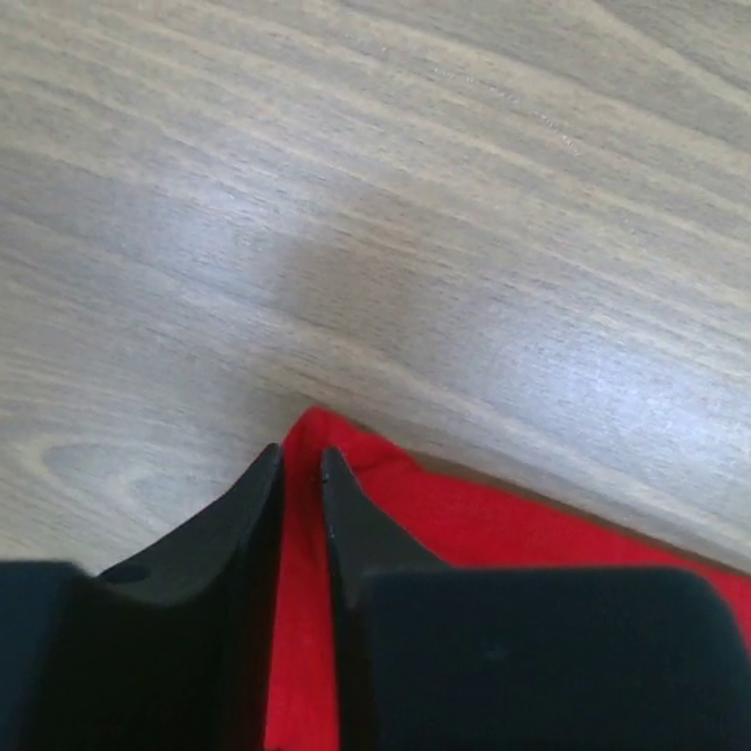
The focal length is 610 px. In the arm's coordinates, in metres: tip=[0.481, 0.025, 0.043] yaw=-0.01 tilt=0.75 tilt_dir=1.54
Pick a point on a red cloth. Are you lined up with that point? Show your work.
Red cloth: at (476, 524)
Going straight down, the gripper lands at: (301, 443)
Gap right in the image ≈ 0.048 m
Gap up in the image ≈ -0.024 m
Image right, in the arm's axes = (cos(yaw), sin(yaw)) = (cos(-0.01), sin(-0.01)) = (1.000, -0.010)
Image up, in the arm's axes = (-sin(yaw), cos(yaw)) = (0.010, 1.000)
Move = gap right · image right + gap up · image up = 0.048 · (1.000, -0.010) + (-0.024) · (0.010, 1.000) = (0.048, -0.024) m
New position = tip + move = (0.481, 0.025) + (0.048, -0.024) = (0.529, 0.001) m
Distance to move = √(0.048² + (-0.024)²) = 0.054 m
Lined up (within 0.02 m)? 0.054 ≥ 0.02, so no
